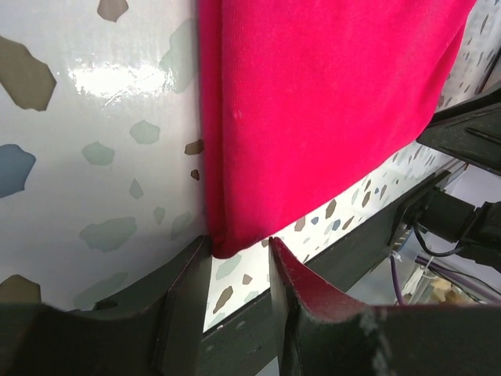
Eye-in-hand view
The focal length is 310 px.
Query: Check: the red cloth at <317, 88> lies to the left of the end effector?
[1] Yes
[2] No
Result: [2]
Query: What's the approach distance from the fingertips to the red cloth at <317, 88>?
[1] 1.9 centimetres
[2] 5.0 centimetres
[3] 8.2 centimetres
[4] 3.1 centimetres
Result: [2]
